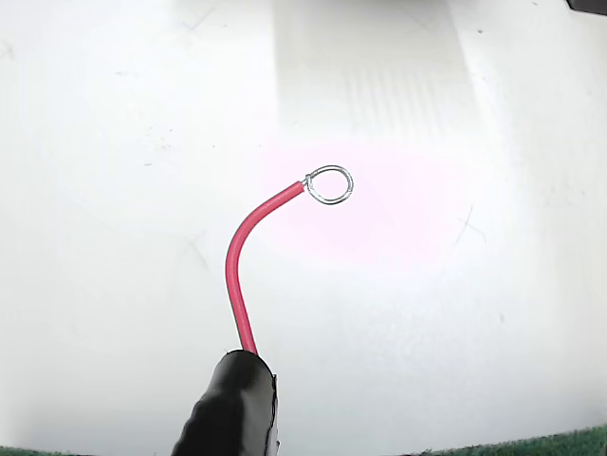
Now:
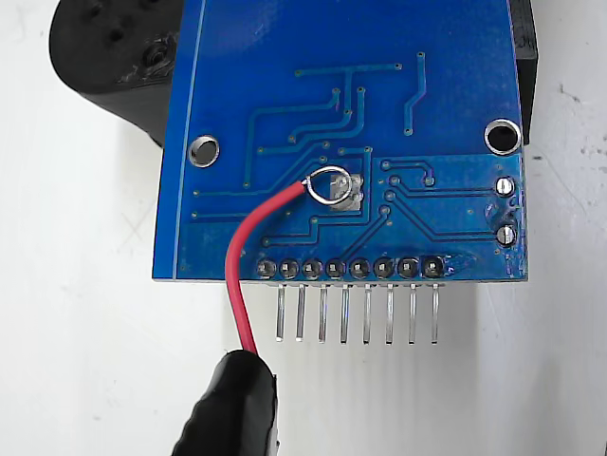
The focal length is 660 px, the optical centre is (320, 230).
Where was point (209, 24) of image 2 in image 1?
out of view
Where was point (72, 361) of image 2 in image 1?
[123, 122]
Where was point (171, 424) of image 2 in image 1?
[225, 152]
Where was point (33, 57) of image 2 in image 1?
out of view
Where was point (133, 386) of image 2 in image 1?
[187, 129]
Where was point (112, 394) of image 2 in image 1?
[165, 139]
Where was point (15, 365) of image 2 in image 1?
[54, 138]
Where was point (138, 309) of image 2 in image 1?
[194, 76]
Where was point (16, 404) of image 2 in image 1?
[50, 171]
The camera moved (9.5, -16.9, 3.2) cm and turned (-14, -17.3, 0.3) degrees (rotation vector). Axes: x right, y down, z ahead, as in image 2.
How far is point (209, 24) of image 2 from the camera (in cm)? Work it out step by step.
Match in image 1: out of view, so can't triangulate
Depth ≈ 16.7 cm
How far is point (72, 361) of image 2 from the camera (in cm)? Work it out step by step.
Match in image 1: (123, 122)
Lens distortion: too large to triangulate
Depth ≈ 24.1 cm
